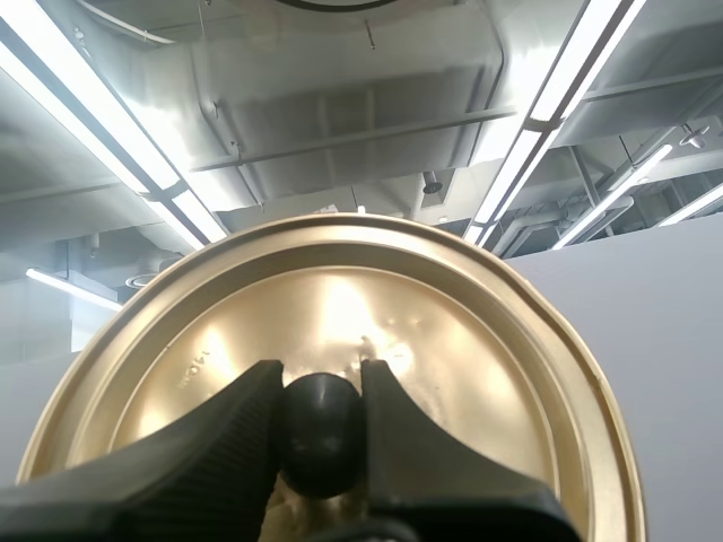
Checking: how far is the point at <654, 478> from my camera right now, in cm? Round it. 32cm
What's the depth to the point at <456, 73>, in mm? 1971mm
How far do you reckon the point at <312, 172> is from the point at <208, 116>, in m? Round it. 0.72m
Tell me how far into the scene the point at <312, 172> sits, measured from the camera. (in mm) 2528mm
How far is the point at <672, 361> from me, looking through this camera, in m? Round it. 0.36m
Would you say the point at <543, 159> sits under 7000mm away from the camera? Yes
